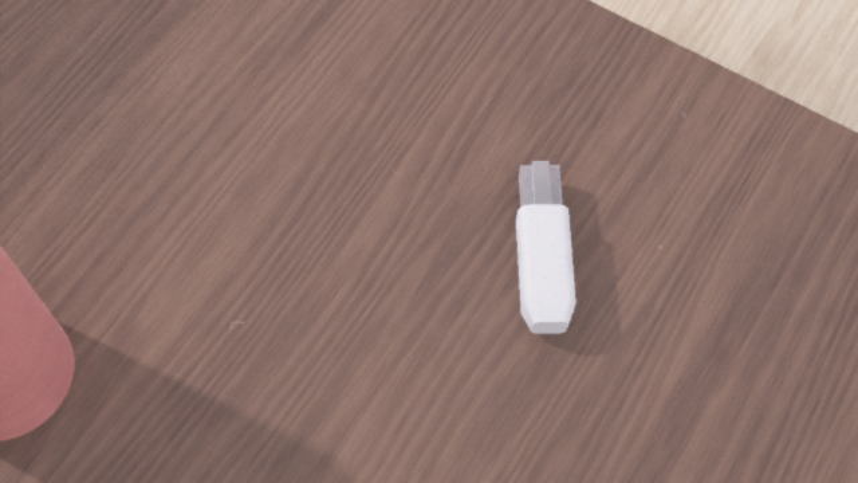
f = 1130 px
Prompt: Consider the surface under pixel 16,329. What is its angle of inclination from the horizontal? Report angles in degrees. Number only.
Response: 90

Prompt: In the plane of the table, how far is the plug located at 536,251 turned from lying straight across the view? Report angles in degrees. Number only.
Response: 89

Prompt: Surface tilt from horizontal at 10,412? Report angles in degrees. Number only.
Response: 90

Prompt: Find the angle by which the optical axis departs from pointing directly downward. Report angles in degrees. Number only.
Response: 27

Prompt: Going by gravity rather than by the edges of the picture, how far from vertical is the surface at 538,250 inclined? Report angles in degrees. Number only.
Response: 89

